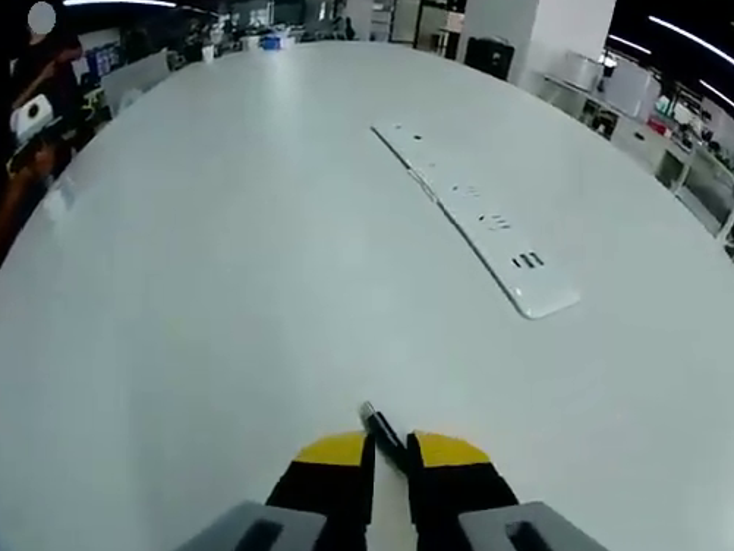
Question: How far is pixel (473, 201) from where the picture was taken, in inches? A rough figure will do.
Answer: 10

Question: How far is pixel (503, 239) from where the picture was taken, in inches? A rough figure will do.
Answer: 9

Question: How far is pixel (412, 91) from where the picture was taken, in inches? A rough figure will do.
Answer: 20

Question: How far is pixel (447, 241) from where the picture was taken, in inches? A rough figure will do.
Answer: 8

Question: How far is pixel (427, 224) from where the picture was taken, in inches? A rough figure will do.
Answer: 9

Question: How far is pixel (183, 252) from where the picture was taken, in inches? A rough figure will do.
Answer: 8

